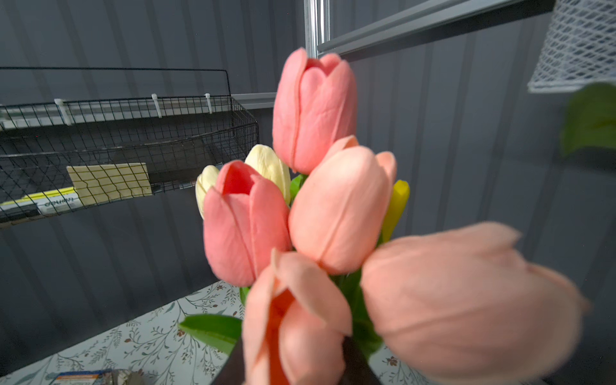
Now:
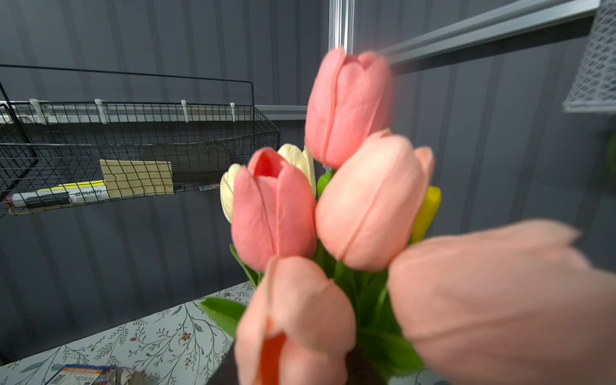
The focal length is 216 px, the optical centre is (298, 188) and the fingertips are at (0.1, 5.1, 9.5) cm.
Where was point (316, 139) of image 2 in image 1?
[283, 146]
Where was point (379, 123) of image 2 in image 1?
[345, 127]
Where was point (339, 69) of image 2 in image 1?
[301, 75]
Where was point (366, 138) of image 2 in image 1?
[332, 145]
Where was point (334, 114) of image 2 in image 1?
[299, 121]
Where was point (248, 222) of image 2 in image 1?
[223, 243]
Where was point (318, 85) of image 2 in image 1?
[282, 92]
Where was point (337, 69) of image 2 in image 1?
[300, 75]
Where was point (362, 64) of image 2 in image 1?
[324, 68]
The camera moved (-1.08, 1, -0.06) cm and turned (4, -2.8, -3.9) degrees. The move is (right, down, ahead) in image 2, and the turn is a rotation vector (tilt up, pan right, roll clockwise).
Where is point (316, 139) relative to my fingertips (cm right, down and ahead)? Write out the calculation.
In image 1: (283, 146)
Lens distortion: small
Without the rotation = (283, 146) rotated by (-4, 2.8, 3.9) degrees = (296, 161)
Shift in y = 161 - 139 = 22 px
Pixels from centre = 161 - 188 = -27 px
Depth = (focal length · move down - pixels from centre · move ahead) / shift = (216 · 1 - (-27) · (-0.06)) / 22 = (216 - 1.62) / 22 = 214.38 / 22 = 9.7 cm
Right of the camera = (x - centre x) · depth / focal length = (316 - 298) · 9.7 / 216 = 0.8 cm
Down from the camera = (y - centre y) · depth / focal length = (139 - 188) · 9.7 / 216 = -2.2 cm
Offset = (right, down, depth) - fingertips = (0.8, -2.2, 9.7) - (0.1, 5.1, 9.5) = (0.7, -7.3, 0.2) cm
If I closed now, would that point be between the fingertips? no
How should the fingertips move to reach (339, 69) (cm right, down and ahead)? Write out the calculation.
In image 1: (301, 75)
Lens distortion: small
Without the rotation = (301, 75) rotated by (-4, 2.8, 3.9) degrees = (318, 94)
Shift in y = 94 - 69 = 25 px
Pixels from centre = 94 - 188 = -94 px
Depth = (focal length · move down - pixels from centre · move ahead) / shift = (216 · 1 - (-94) · (-0.06)) / 25 = (216 - 5.64) / 25 = 210.36 / 25 = 8.4 cm
Right of the camera ≈ 1.6 cm
Down from the camera ≈ -4.3 cm
Offset = (right, down, depth) - fingertips = (1.6, -4.3, 8.4) - (0.1, 5.1, 9.5) = (1.5, -9.4, -1.1) cm
If I closed now, would that point be between the fingertips? no
